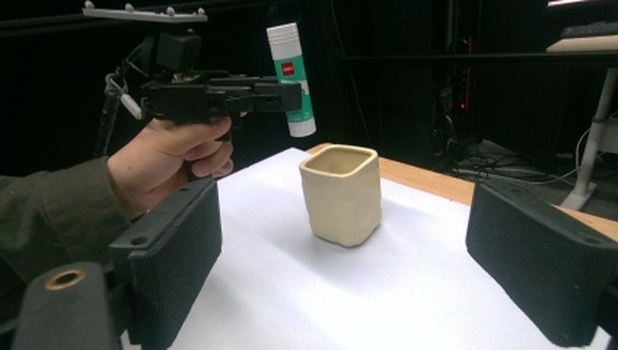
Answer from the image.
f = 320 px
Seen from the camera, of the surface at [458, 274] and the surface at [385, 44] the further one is the surface at [385, 44].
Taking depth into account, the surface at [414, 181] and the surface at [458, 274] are 244 mm apart.
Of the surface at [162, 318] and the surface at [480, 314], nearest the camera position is the surface at [162, 318].
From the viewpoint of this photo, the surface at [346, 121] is 1578 mm away.
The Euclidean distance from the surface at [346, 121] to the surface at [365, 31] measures 456 mm.
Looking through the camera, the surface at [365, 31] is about 1564 mm away.
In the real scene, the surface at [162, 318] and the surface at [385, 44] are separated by 1714 mm, point to point.
